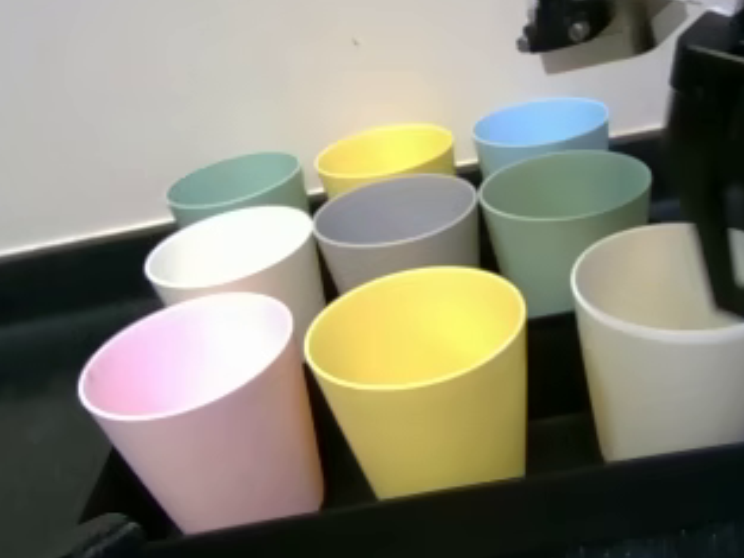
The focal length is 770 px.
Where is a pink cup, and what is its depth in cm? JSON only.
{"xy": [212, 433], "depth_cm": 24.9}
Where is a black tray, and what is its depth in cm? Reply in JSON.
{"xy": [581, 497], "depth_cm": 26.2}
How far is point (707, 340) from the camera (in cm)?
23.5
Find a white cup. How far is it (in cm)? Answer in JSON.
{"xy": [683, 362], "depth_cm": 24.1}
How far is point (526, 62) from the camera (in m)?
0.451
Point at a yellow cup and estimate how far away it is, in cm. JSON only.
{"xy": [419, 338], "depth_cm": 29.4}
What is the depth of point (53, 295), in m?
0.493
